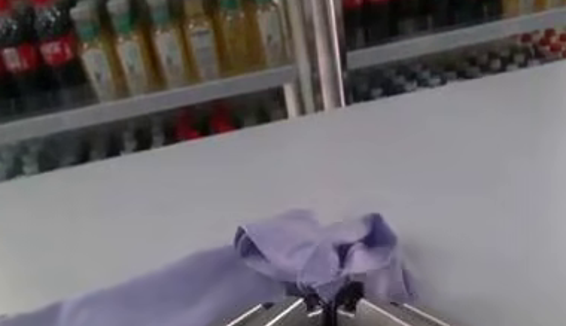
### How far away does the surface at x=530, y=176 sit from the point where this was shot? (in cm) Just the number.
38.9

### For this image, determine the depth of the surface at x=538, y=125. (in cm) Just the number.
46.8

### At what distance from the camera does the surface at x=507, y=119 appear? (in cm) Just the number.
49.3

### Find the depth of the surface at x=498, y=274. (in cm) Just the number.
29.2

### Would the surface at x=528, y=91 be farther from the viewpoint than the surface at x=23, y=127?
No

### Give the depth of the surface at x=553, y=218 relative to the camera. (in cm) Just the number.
33.6

